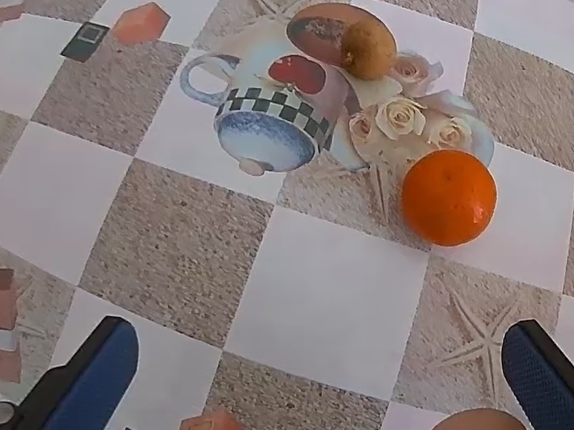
The tangerine at pixel 449,189 gets reached by a sideways scan starting at the image centre if the scan goes which way, left or right? Right.
Suppose someone pokes the tangerine at pixel 449,189 so it slides right in the picture; does it go toward the centre or away from the centre of the frame? Away from the centre.
